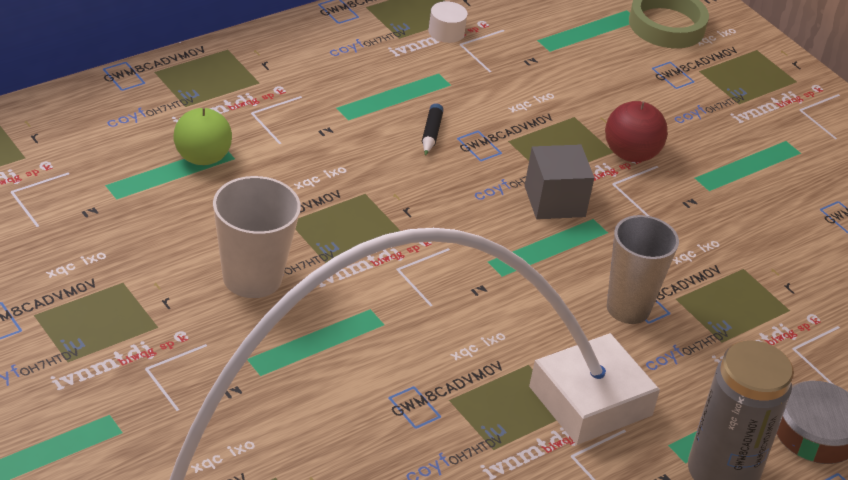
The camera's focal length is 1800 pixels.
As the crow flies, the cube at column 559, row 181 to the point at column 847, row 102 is 0.5 m.
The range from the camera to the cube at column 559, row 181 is 1.9 m.
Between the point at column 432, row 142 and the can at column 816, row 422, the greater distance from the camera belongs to the point at column 432, row 142.
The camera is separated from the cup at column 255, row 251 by 1.8 m.
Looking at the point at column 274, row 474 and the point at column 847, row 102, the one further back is the point at column 847, row 102.
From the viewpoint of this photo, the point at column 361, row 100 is 2.1 m away.
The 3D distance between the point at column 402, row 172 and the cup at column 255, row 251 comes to 0.3 m.
